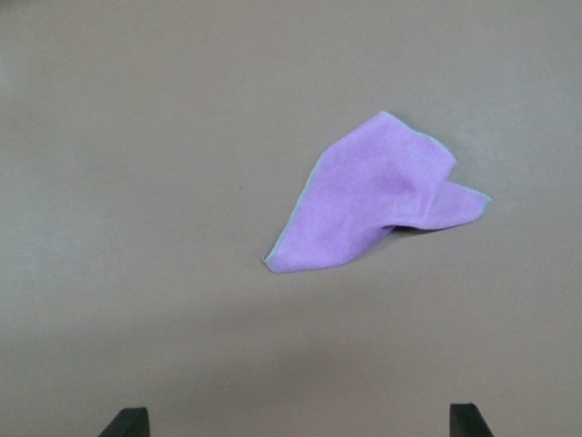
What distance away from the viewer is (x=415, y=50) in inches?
23.21

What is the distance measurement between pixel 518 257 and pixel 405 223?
13.8 centimetres

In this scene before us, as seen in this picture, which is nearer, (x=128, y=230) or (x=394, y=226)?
(x=394, y=226)

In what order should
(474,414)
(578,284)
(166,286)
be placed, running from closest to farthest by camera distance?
(474,414), (578,284), (166,286)

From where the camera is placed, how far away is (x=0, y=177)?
66.9 centimetres

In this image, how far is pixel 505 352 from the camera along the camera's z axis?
57.2 centimetres

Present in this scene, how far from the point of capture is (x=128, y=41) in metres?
0.64

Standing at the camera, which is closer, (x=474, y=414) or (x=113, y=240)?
(x=474, y=414)

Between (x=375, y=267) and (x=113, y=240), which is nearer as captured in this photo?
(x=375, y=267)

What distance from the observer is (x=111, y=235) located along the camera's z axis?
25.46 inches

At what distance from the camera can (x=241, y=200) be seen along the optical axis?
62.2 cm

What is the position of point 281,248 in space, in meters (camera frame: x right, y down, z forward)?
(-0.010, 0.036, 0.613)

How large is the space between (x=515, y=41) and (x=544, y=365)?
1.248 feet

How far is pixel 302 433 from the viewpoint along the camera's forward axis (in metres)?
0.61

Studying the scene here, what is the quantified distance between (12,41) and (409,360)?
0.63 m

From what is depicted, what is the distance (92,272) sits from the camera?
2.133 feet

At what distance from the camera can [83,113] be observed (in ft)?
2.14

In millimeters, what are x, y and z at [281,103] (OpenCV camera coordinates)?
(-10, -138, 614)

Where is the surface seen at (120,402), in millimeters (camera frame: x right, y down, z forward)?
(-210, 228, 642)

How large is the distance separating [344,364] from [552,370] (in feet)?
0.80

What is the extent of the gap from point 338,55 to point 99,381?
0.49 meters

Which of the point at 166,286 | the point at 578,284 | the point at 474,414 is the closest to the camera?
the point at 474,414

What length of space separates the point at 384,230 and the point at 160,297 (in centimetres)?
28.4
